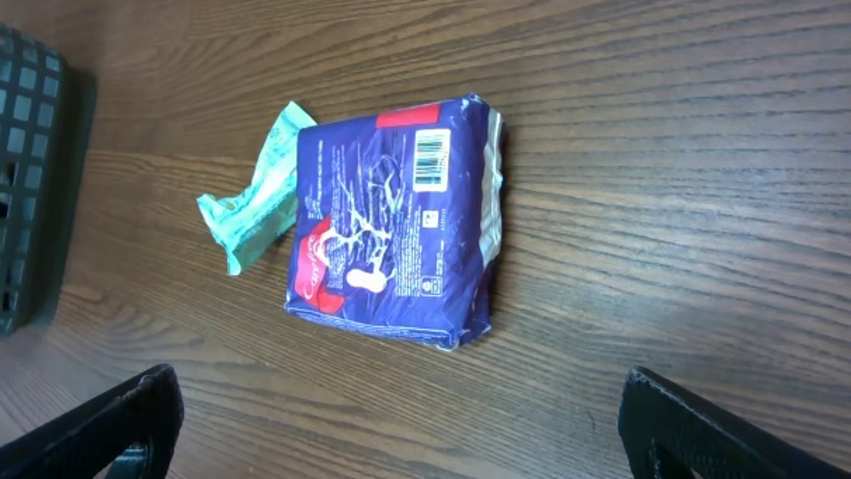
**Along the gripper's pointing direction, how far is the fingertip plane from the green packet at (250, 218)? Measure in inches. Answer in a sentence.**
Moving straight along its axis, the tool tip reaches the level of the green packet at (250, 218) after 9 in.

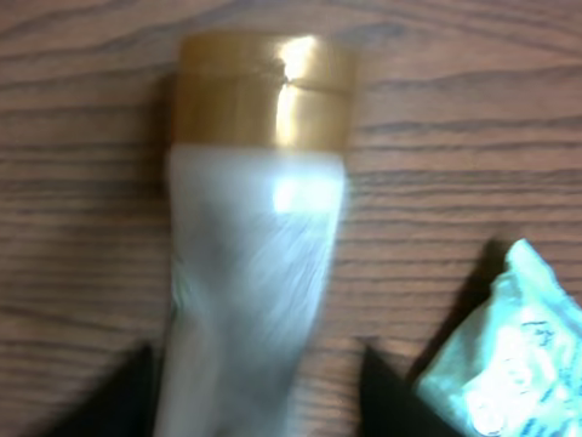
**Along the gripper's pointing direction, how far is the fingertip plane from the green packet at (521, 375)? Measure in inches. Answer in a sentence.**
Moving straight along its axis, the tool tip reaches the level of the green packet at (521, 375) after 1 in.

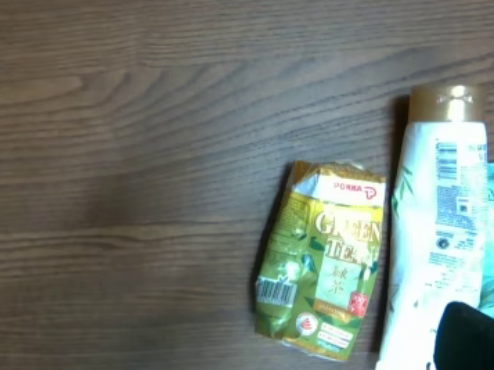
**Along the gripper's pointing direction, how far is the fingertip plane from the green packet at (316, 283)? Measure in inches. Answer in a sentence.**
Moving straight along its axis, the tool tip reaches the level of the green packet at (316, 283) after 7 in.

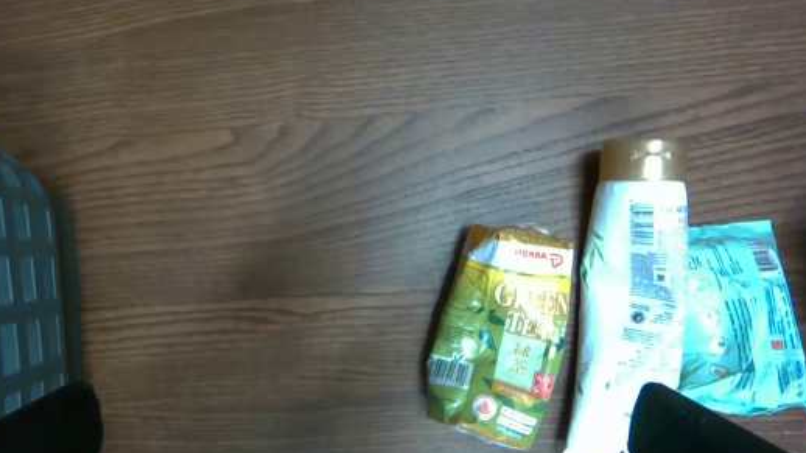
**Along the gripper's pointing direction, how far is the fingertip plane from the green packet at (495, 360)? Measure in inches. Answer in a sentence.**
Moving straight along its axis, the tool tip reaches the level of the green packet at (495, 360) after 7 in.

